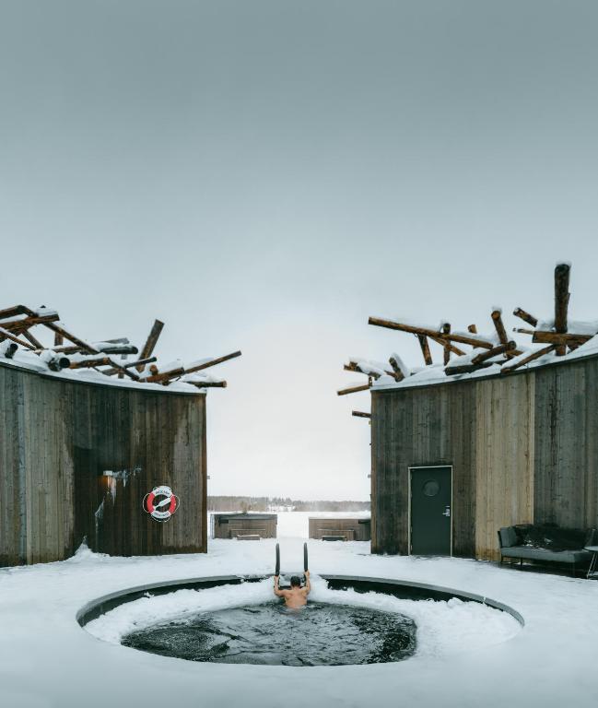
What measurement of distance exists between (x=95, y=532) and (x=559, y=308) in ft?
30.6

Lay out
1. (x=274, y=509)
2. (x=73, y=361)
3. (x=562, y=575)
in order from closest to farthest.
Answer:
(x=562, y=575) → (x=73, y=361) → (x=274, y=509)

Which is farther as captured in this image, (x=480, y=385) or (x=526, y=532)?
(x=480, y=385)

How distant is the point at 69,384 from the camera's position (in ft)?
33.3

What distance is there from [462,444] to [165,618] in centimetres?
636

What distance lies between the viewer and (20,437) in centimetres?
909

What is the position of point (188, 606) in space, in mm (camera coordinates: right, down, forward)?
(-1513, 3448, 7078)

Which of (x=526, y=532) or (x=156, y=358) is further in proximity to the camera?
(x=156, y=358)

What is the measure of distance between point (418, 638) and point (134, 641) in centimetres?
315

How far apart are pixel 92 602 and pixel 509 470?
7.17 m

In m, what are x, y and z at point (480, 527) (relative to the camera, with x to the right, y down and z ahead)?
(3.45, 3.30, 9.83)

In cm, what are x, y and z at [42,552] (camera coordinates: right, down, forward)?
(-457, 354, 923)

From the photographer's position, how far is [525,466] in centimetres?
919

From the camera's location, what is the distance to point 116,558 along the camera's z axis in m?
10.2

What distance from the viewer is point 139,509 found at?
10.7m

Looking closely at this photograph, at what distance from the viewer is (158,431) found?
1116cm

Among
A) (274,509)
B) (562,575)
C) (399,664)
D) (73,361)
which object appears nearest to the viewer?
(399,664)

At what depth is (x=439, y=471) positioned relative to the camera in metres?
10.5

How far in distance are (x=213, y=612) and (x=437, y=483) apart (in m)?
5.35

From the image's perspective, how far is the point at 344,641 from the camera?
6.34 m

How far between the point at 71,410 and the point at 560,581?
29.1ft

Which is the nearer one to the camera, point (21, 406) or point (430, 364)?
point (21, 406)

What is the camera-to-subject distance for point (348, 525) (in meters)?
15.4
